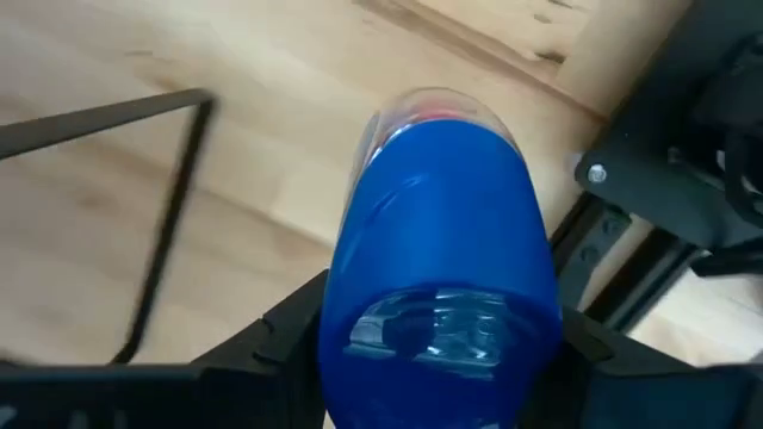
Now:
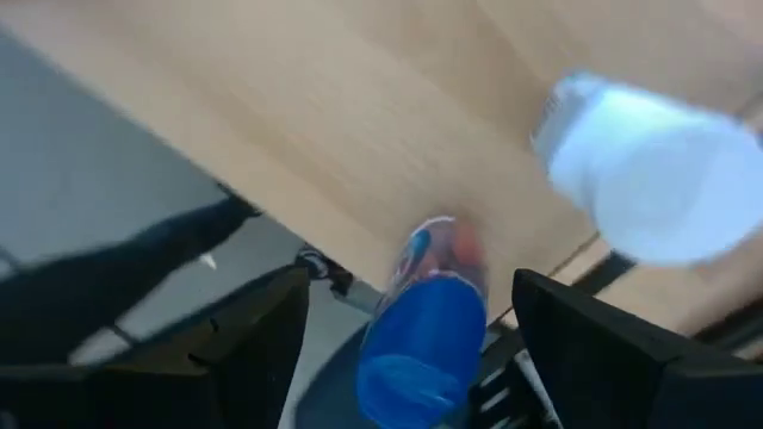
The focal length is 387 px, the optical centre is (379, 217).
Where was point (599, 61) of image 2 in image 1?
out of view
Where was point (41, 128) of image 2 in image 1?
out of view
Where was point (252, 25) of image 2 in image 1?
out of view
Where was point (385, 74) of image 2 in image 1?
out of view
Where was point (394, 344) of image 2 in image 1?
moved
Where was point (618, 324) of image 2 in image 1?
on the gripper
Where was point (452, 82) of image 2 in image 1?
out of view
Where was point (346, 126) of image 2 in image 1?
out of view
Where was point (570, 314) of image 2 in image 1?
on the gripper
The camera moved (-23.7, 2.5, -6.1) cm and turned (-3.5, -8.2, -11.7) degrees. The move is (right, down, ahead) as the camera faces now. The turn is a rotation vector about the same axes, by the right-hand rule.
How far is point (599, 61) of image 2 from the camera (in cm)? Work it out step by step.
Match in image 1: out of view, so can't triangulate
Estimated depth ~ 15.7 cm
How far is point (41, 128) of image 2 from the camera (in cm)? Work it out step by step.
Match in image 1: out of view, so can't triangulate
Estimated depth ~ 148.7 cm
